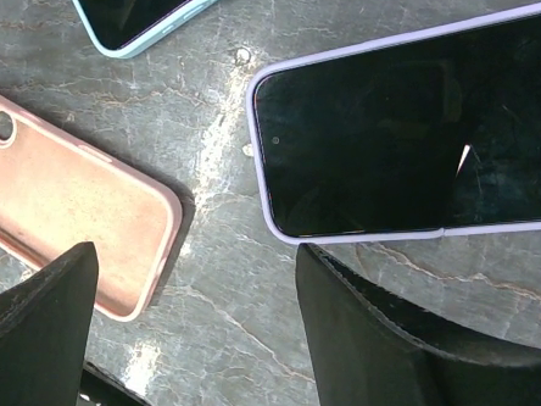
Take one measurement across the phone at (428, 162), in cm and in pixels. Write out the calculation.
True span ≈ 7.5 cm
Endpoints: (418, 32), (434, 236)
Span in the image = √((434 - 418)² + (236 - 32)²) = 205 px
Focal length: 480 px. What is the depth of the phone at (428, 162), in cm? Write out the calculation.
Depth = focal length · true span / span in the image = 480 · 7.5 / 205 = 17.6 cm
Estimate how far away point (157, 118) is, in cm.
22.8
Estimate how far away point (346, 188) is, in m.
0.19
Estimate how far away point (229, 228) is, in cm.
22.2
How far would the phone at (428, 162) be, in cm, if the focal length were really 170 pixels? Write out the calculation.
Depth = focal length · true span / span in the image = 170 · 7.5 / 205 = 6.2 cm
